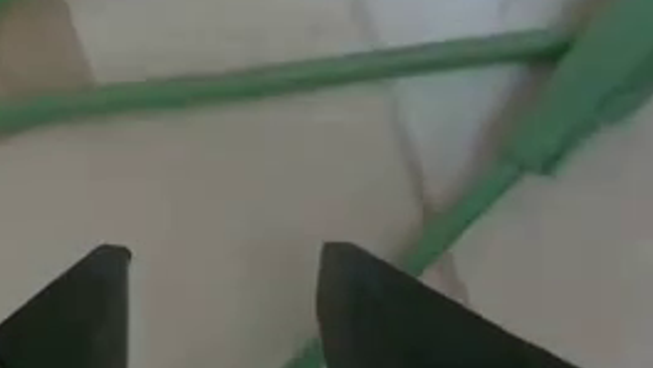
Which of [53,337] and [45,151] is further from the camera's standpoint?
[45,151]

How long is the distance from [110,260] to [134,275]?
0.032m

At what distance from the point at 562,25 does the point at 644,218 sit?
1.26 inches

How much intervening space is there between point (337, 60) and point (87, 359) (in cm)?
6.9

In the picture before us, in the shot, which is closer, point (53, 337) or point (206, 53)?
point (53, 337)

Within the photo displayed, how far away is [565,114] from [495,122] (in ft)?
0.033

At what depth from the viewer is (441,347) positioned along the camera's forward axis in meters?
0.079

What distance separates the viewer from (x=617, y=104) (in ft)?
0.410

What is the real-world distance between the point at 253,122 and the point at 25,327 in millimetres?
60

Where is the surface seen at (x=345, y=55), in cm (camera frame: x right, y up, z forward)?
(0.2, 2.0, 12.7)

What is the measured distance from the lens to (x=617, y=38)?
4.75 inches

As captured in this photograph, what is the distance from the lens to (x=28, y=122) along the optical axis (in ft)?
0.402

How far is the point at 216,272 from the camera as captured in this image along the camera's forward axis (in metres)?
0.129

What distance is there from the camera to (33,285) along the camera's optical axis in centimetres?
12.6

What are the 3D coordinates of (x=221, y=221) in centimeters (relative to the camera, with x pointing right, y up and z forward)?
(-1.7, -0.6, 12.8)

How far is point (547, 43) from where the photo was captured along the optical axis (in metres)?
0.129

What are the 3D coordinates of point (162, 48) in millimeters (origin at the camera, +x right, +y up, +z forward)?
(-26, 21, 124)

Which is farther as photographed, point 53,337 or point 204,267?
point 204,267

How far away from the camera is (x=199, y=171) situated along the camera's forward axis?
12.7cm

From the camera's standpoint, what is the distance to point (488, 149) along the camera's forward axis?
13.1 cm
